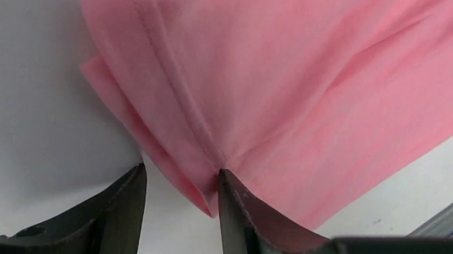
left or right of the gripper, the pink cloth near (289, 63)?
right
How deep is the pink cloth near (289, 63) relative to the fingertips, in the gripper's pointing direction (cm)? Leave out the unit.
4.9
